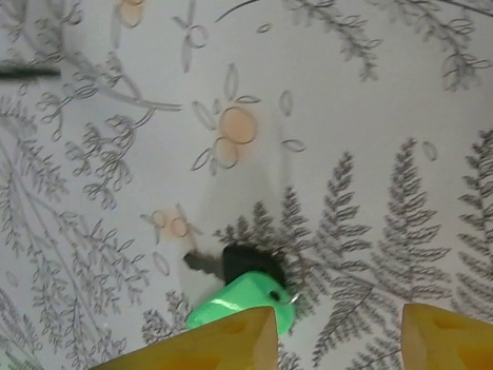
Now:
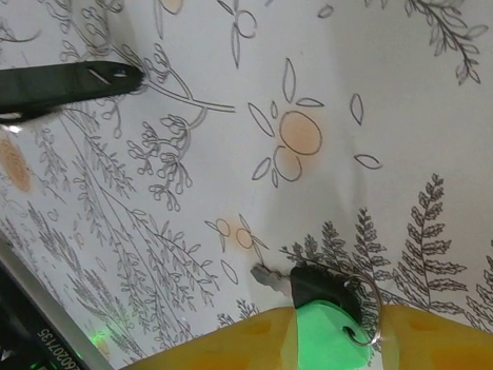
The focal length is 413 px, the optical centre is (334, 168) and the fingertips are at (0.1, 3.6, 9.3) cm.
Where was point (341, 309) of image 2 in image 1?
[268, 276]
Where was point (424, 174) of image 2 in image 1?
[337, 152]
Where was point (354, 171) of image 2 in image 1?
[282, 154]
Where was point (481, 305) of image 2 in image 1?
[383, 258]
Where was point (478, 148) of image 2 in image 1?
[376, 128]
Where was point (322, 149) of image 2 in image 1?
[257, 137]
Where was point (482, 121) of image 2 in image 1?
[379, 108]
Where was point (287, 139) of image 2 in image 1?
[226, 131]
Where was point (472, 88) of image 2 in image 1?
[371, 84]
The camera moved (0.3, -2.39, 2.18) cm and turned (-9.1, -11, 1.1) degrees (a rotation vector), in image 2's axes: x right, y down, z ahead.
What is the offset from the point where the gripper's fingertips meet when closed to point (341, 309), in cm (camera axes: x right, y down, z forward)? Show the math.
Same point in image 1: (268, 276)
Lens distortion: small
Without the rotation = (268, 276) rotated by (9.1, 11, -1.1) degrees = (350, 208)
Disparity in y = 208 - 309 = -101 px
Pixels from centre = 208 - 168 = 40 px
Depth = (focal length * move down - pixels from centre * move ahead) / disparity = (413 * (-2.39) - 40 * 2.18) / (-101) = (-987.07 - 87.2) / (-101) = -1074.27 / (-101) = 10.6 cm
Right of the camera = (x - centre x) * depth / focal length = (341 - 334) * 10.6 / 413 = 0.2 cm
Down from the camera = (y - centre y) * depth / focal length = (309 - 168) * 10.6 / 413 = 3.6 cm
From the fingertips = (right, down, depth) - fingertips = (0.2, 3.6, 10.6) - (0.1, 3.6, 9.3) = (0.1, 0.0, 1.3) cm
Is that point where the fingertips would close? maybe
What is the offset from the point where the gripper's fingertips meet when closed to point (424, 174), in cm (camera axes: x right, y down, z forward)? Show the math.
Same point in image 1: (337, 152)
Lens distortion: small
Without the rotation = (337, 152) rotated by (9.1, 11, -1.1) degrees = (417, 83)
Disparity in y = 83 - 174 = -91 px
Pixels from centre = 83 - 168 = -85 px
Depth = (focal length * move down - pixels from centre * move ahead) / disparity = (413 * (-2.39) - (-85) * 2.18) / (-91) = (-987.07 - (-185.3)) / (-91) = -801.77 / (-91) = 8.8 cm
Right of the camera = (x - centre x) * depth / focal length = (424 - 334) * 8.8 / 413 = 1.9 cm
Down from the camera = (y - centre y) * depth / focal length = (174 - 168) * 8.8 / 413 = 0.1 cm
From the fingertips = (right, down, depth) - fingertips = (1.9, 0.1, 8.8) - (0.1, 3.6, 9.3) = (1.8, -3.5, -0.5) cm
Is that point where the fingertips would close? no
